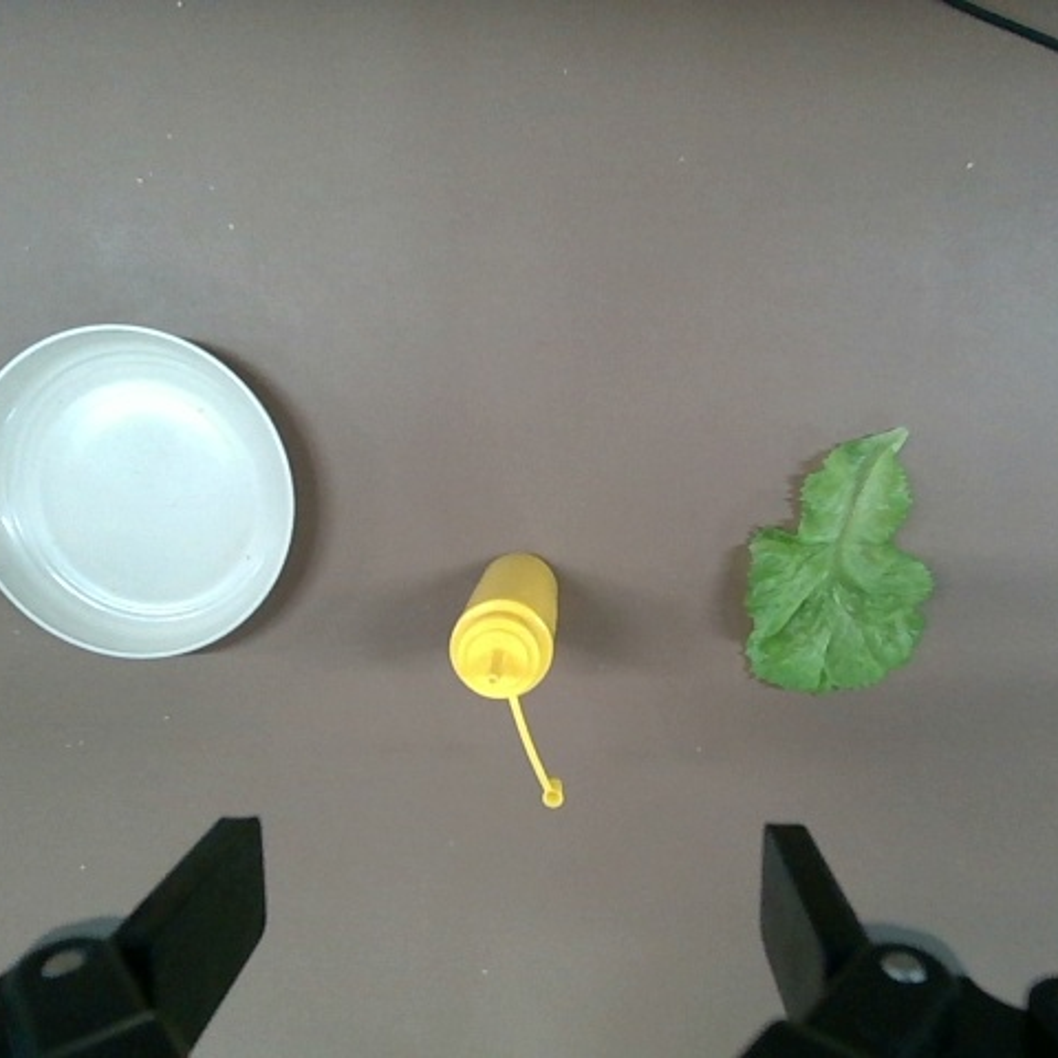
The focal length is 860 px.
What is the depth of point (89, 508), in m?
0.52
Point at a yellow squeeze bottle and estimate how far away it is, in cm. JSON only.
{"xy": [505, 633], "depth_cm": 38.3}
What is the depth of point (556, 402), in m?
0.52
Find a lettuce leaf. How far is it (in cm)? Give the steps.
Position in the image: (838, 596)
Endpoints: (814, 471), (850, 687)
Span in the image = sqrt((850 - 814)**2 + (687 - 471)**2) = 219 px
Physical span ~ 13.8 cm
Depth = focal length * physical span / span in the image = 860 * 13.8 / 219 = 54.2 cm
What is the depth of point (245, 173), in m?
0.50
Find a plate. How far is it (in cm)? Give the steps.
Position in the image: (126, 494)
Endpoints: (3, 368), (250, 614)
Span in the image = sqrt((250 - 3)**2 + (614 - 368)**2) = 349 px
Physical span ~ 20.0 cm
Depth = focal length * physical span / span in the image = 860 * 20.0 / 349 = 49.3 cm
